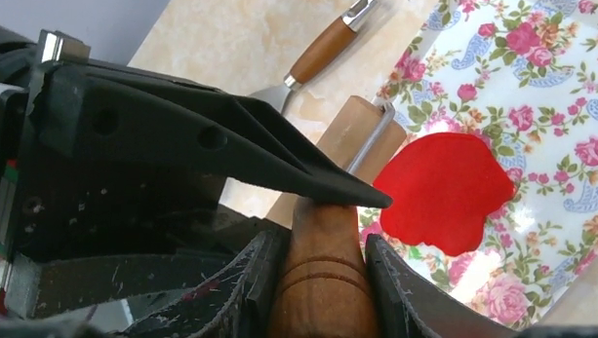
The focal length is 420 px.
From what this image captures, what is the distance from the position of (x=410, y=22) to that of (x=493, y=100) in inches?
4.52

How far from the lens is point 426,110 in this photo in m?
0.360

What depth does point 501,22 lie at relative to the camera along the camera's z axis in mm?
333

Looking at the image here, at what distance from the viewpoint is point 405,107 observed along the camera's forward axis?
0.374 m

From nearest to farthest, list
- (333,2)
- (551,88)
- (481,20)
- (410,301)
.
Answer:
(410,301) → (551,88) → (481,20) → (333,2)

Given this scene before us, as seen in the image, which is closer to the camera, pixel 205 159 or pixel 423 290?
pixel 423 290

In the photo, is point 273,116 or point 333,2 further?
point 333,2

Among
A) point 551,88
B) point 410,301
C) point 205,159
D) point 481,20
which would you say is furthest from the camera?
point 481,20

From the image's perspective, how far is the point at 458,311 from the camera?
0.255ft

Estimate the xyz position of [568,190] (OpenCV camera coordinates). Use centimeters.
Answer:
(19.2, 1.5, 28.3)

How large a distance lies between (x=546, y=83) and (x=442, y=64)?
0.087 meters

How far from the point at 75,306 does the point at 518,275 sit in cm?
28.3

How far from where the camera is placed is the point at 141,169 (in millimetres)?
156

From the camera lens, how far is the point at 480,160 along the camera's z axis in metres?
0.323

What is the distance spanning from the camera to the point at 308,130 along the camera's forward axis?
439 millimetres

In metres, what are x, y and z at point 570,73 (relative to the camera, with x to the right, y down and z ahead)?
(0.200, -0.071, 0.295)

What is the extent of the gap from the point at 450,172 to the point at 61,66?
0.288m

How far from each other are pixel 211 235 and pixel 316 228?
2.00 inches

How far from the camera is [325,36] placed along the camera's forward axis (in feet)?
1.362

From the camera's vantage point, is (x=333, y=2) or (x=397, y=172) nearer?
(x=397, y=172)

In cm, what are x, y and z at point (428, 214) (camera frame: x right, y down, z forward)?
(10.8, 3.8, 34.2)

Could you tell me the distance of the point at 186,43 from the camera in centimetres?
59.3

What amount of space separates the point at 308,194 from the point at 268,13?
401 mm
